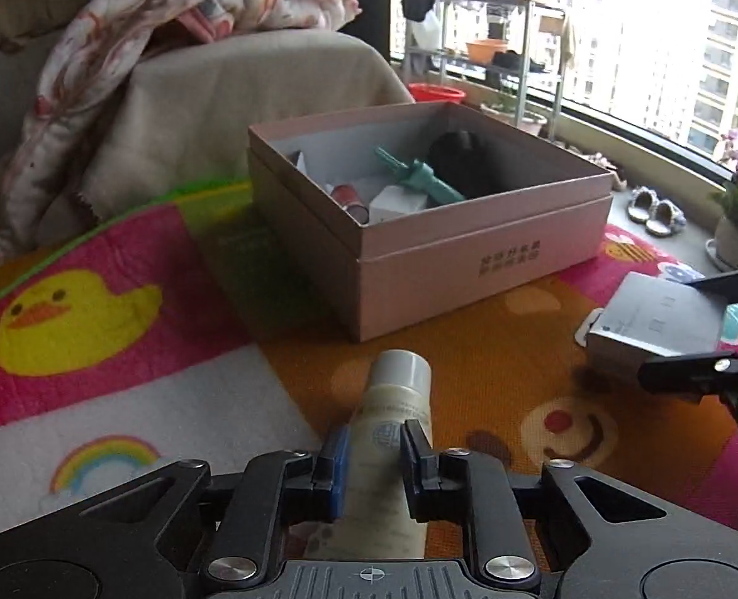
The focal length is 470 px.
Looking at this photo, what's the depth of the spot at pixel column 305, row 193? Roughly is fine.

Depth: 11 in.

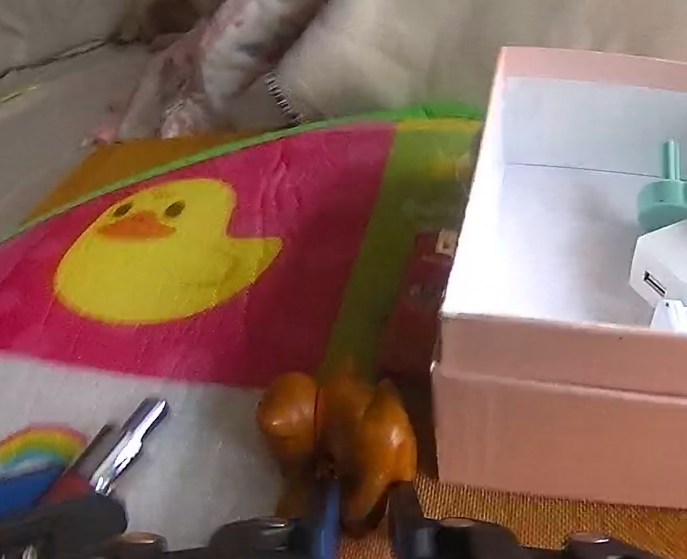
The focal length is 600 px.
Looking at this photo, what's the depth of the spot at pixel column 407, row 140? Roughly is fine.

Depth: 14 in.

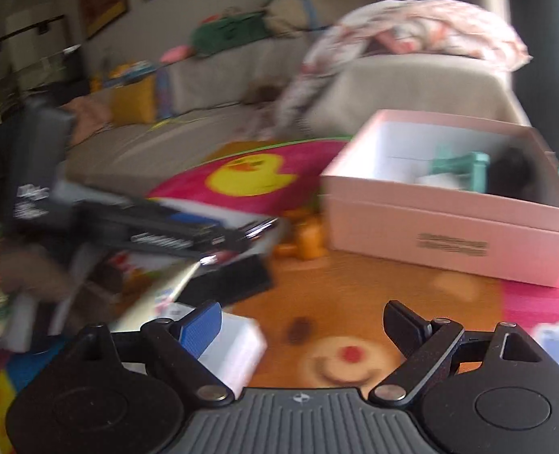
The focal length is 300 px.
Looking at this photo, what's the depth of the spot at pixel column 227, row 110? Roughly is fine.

Depth: 44 in.

